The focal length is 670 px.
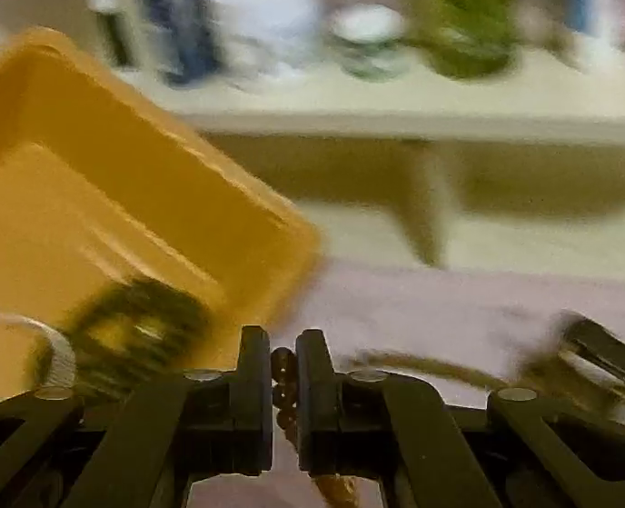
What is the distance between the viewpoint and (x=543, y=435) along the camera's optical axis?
78 mm

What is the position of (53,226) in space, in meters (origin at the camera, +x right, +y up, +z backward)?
(-0.148, 0.014, -0.371)

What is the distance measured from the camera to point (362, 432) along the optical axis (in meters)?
0.09

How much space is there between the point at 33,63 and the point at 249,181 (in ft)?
0.48

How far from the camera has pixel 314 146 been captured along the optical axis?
0.46 metres

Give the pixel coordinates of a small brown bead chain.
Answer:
[285, 393]

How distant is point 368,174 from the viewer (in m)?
0.46

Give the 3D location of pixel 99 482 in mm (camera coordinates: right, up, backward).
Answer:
(-22, -25, -67)

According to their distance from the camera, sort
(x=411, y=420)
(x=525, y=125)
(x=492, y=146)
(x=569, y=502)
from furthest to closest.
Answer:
(x=492, y=146) → (x=525, y=125) → (x=411, y=420) → (x=569, y=502)

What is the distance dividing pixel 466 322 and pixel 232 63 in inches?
7.64

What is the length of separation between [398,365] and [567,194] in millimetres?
173

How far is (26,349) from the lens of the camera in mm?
328

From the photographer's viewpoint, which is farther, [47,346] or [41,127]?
[41,127]

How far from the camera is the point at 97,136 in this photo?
379mm

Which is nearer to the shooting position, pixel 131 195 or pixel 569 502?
pixel 569 502

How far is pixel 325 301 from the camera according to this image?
0.37m

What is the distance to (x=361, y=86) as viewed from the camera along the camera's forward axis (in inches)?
14.16

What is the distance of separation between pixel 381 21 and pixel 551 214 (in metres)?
0.16
